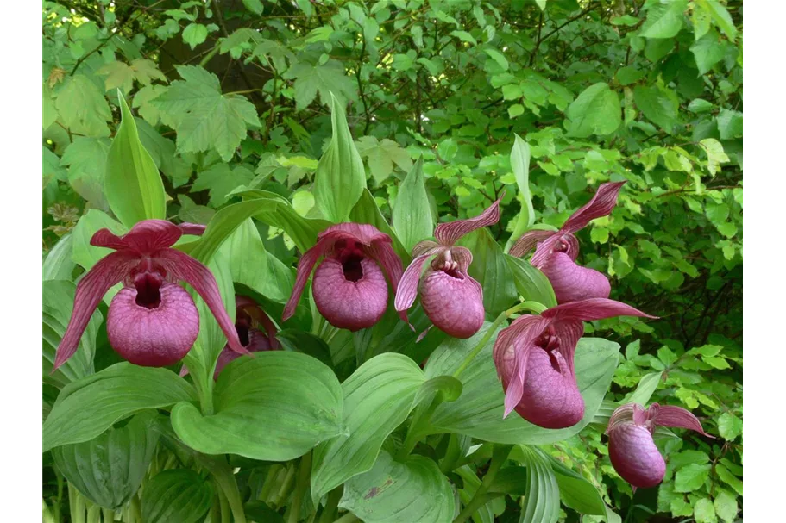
### What's the distance to the orchid petal at 92,299 from the camera position (centimeters)?
Judging by eye, the orchid petal at 92,299 is 43.8 cm from the camera.

### Longest side of the orchid petal at 92,299 — how long (centimeters)?
The length of the orchid petal at 92,299 is about 7.0 cm.

